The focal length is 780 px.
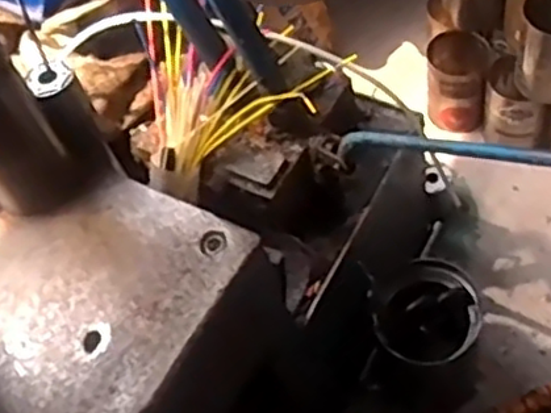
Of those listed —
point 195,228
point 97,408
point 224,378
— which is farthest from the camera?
point 224,378

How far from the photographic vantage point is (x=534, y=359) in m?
0.947

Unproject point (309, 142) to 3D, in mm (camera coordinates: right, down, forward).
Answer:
(33, -61, 744)

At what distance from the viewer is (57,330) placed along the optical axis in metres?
0.580

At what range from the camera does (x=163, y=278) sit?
586mm

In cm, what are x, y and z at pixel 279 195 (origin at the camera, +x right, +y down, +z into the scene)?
(0.5, -1.1, 73.5)

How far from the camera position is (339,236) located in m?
0.789

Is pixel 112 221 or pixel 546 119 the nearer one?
pixel 112 221

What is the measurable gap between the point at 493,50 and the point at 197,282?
69.0 cm

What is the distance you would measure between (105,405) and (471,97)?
0.708 meters

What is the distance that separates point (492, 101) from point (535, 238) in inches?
7.78

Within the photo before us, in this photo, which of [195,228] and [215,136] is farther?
[215,136]

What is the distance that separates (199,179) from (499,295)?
18.39 inches

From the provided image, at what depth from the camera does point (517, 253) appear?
1.028m

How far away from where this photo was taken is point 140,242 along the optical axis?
1.992ft

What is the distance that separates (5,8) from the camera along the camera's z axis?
831mm

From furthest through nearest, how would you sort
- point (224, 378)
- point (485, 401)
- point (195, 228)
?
point (485, 401), point (224, 378), point (195, 228)

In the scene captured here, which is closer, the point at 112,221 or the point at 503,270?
the point at 112,221

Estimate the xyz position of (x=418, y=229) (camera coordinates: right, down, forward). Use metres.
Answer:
(0.196, 0.032, 1.058)

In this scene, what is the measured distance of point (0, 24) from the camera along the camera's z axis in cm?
84.0

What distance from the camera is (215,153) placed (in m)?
0.748

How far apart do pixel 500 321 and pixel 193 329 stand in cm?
54.0

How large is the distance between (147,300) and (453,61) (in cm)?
70.1
